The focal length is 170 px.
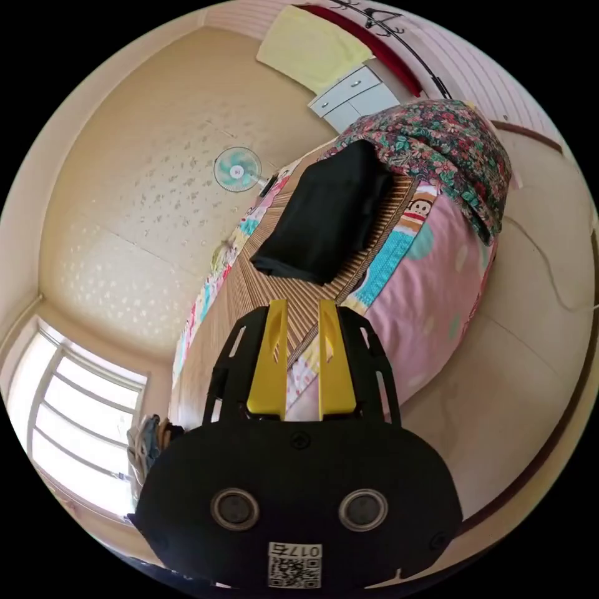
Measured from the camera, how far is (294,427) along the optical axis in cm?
4.7
